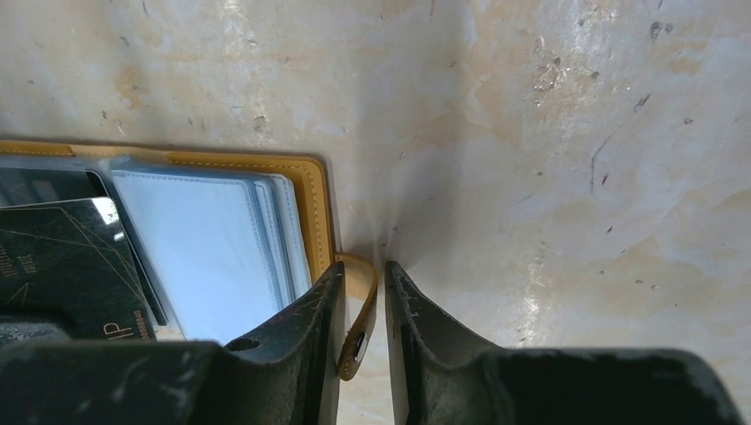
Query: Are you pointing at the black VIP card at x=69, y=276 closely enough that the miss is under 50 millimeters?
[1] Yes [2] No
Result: 2
